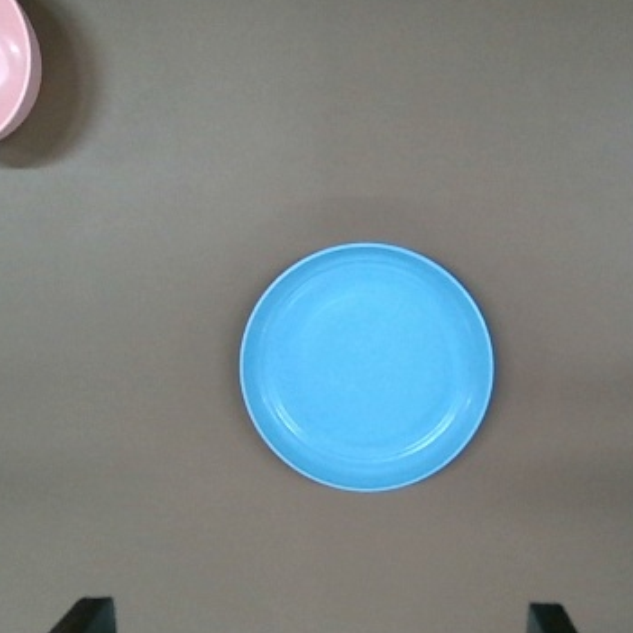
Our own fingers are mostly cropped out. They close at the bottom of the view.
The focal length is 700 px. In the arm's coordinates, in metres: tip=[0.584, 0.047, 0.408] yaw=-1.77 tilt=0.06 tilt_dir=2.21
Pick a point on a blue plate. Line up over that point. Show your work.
Blue plate: pixel (366, 354)
Where the gripper would land: (376, 358)
Error right in the image: about -0.008 m
Error up in the image: about 0.004 m
Image right, in the arm's axes = (cos(yaw), sin(yaw)) = (cos(-1.77), sin(-1.77)) = (-0.198, -0.980)
Image up, in the arm's axes = (-sin(yaw), cos(yaw)) = (0.980, -0.198)
Move = error right * image right + error up * image up = -0.008 * (-0.198, -0.980) + 0.004 * (0.980, -0.198) = (0.006, 0.007) m
Target = tip + move = (0.584, 0.047) + (0.006, 0.007) = (0.590, 0.054) m
Length of the move = sqrt(0.006^2 + 0.007^2) = 0.009 m
Already lined up (within 0.02 m)? 0.009 < 0.02, so yes
